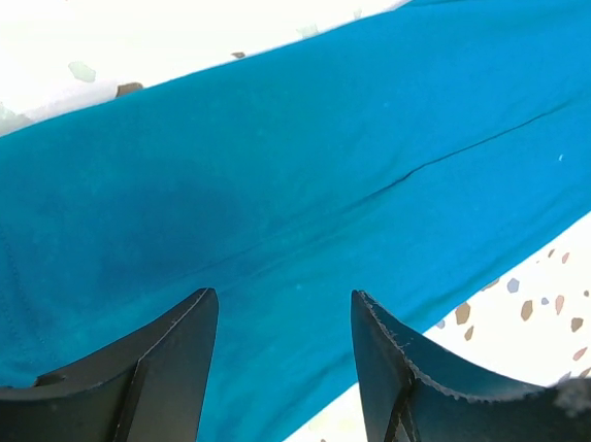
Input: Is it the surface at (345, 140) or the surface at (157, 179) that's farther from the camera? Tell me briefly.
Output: The surface at (345, 140) lies farther out.
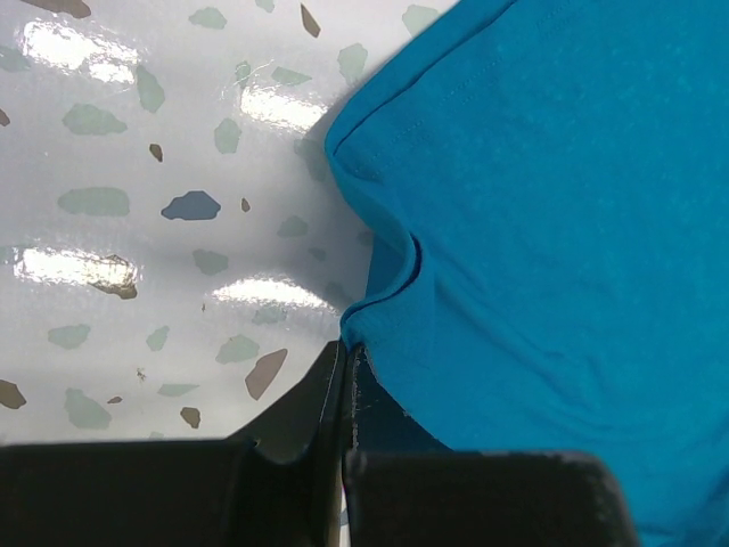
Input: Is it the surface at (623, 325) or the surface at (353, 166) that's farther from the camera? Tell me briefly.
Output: The surface at (623, 325) lies farther out.
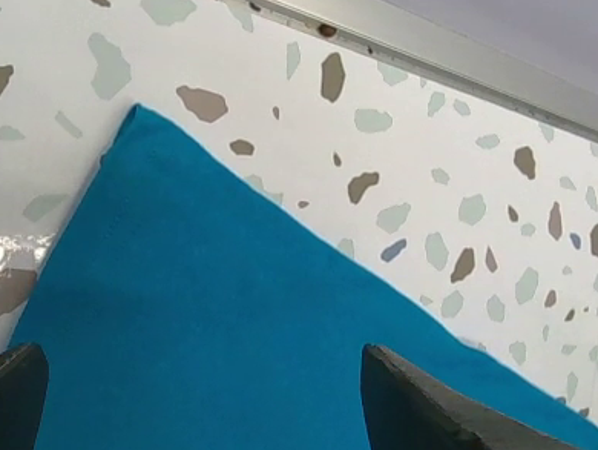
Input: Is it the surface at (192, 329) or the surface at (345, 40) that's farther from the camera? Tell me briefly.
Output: The surface at (345, 40) lies farther out.
